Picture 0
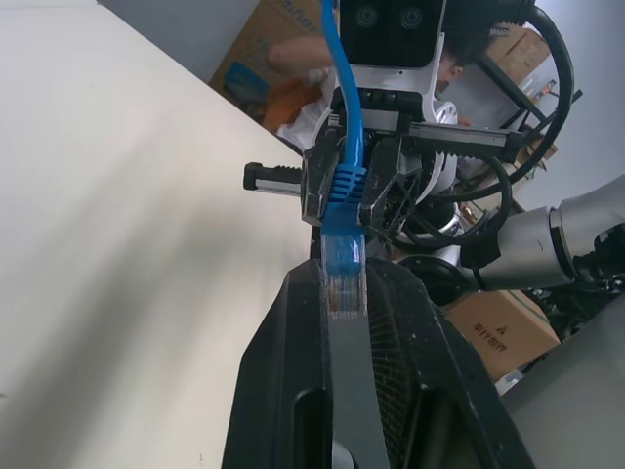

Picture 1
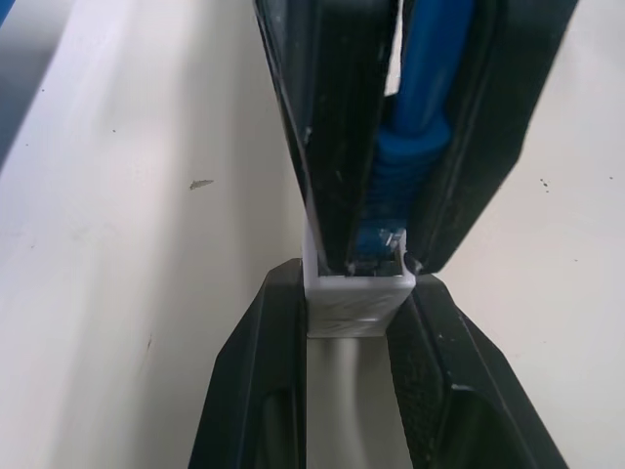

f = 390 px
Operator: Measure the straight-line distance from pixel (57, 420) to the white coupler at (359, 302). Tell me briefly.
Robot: They're about 75 millimeters apart.
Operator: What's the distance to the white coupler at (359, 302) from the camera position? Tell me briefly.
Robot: Roughly 75 millimeters.
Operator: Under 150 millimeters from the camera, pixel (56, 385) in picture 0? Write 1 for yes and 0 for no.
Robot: 0
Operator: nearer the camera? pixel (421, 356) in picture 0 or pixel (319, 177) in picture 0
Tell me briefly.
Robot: It's pixel (421, 356) in picture 0.
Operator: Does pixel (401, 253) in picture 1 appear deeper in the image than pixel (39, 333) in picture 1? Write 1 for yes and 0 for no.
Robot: 0
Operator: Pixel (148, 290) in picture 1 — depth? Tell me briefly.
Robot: That's 102 millimeters.
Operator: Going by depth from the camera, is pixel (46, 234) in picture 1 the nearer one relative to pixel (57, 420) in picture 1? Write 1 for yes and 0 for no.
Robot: 0
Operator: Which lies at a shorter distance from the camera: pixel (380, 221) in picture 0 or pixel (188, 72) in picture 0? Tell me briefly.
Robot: Looks like pixel (380, 221) in picture 0.
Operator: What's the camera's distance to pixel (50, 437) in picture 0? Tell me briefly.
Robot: Approximately 177 millimeters.
